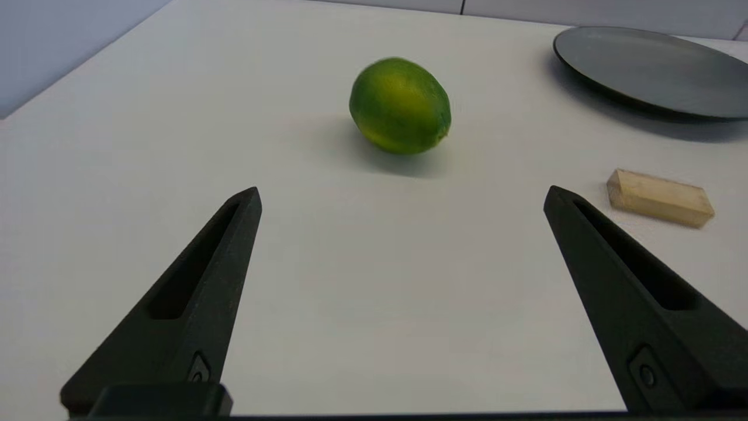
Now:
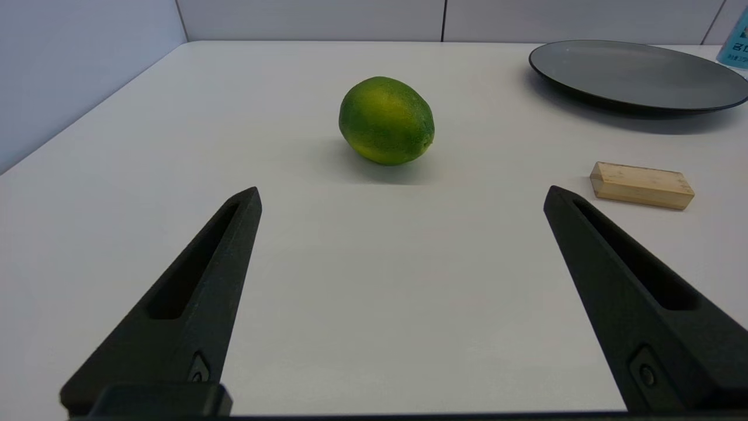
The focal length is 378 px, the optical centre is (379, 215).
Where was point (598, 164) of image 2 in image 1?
[618, 171]
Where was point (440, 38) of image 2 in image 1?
[460, 11]
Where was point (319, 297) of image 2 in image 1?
[322, 297]
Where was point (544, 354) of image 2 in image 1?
[548, 376]
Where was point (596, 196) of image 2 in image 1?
[611, 206]
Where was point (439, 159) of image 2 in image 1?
[452, 151]
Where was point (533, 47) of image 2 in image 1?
[558, 29]
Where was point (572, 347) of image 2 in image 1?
[577, 369]
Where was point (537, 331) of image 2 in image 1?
[542, 350]
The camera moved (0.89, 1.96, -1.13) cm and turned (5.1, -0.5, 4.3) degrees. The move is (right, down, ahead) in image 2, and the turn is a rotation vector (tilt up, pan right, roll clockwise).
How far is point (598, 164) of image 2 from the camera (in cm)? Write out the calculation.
In image 1: (618, 171)
Lens distortion: small
Without the rotation = (618, 171) rotated by (-5.1, 0.5, -4.3) degrees = (618, 187)
Parallax in y = 187 − 164 = 23 px
Pixels from centre = 187 − 215 = -28 px
Depth = (focal length × move down − pixels from centre × move ahead) / parallax = (378 × 1.96 − (-28) × (-1.13)) / 23 = (740.88 − 31.64) / 23 = 709.24 / 23 = 30.8 cm
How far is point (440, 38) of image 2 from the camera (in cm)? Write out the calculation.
In image 1: (460, 11)
Lens distortion: small
Without the rotation = (460, 11) rotated by (-5.1, 0.5, -4.3) degrees = (446, 47)
Parallax in y = 47 − 38 = 9 px, too small to triangulate
Depth ≈ 59.2 cm
